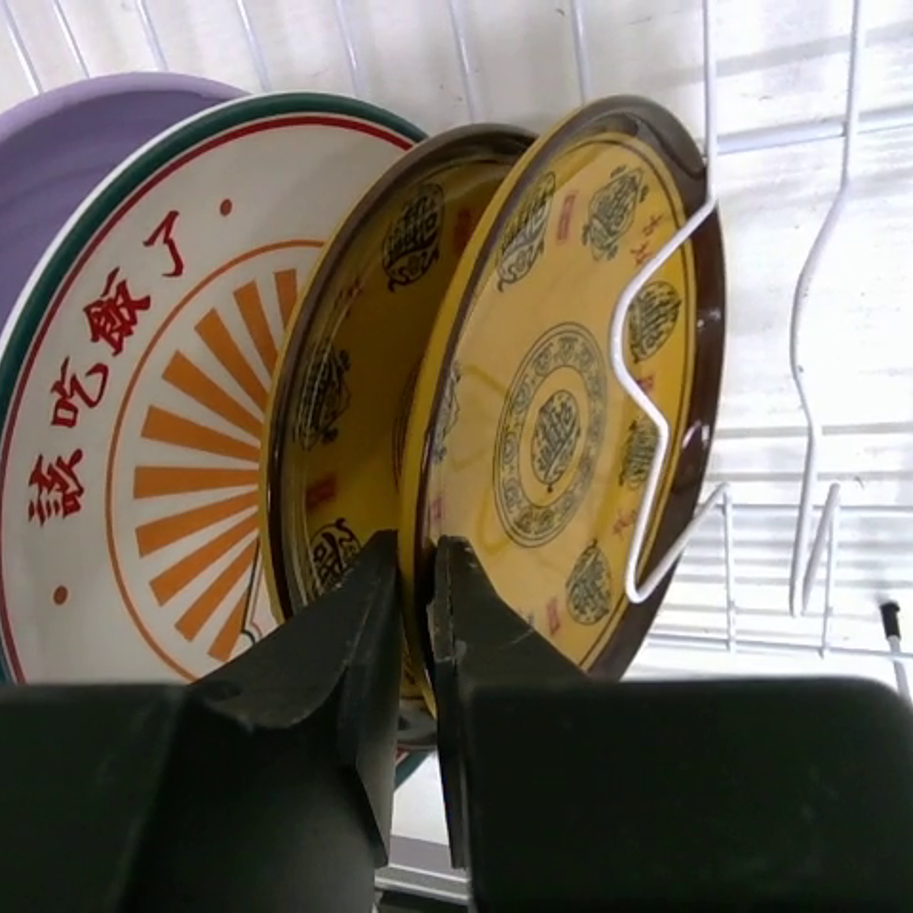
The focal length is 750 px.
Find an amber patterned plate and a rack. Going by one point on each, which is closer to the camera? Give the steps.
Amber patterned plate: at (360, 324), depth ≈ 15.2 cm
Rack: at (837, 512), depth ≈ 25.0 cm
Comparison: 15.2 < 25.0
Answer: amber patterned plate
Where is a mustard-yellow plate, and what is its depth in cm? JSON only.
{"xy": [529, 451], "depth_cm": 17.6}
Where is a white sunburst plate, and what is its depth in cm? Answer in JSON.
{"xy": [111, 562], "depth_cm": 14.4}
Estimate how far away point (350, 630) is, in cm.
9.4
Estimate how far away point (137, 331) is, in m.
0.141
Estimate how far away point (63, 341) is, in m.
0.125
